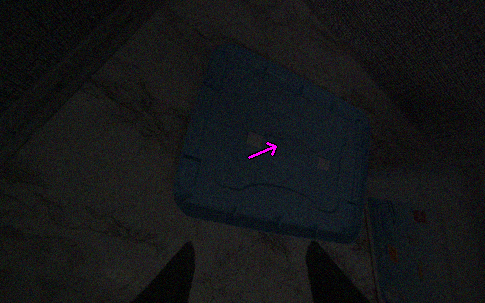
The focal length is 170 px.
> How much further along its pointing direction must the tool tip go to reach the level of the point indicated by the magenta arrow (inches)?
Estimated 7.7 in.
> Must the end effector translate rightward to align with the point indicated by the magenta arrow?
Yep.
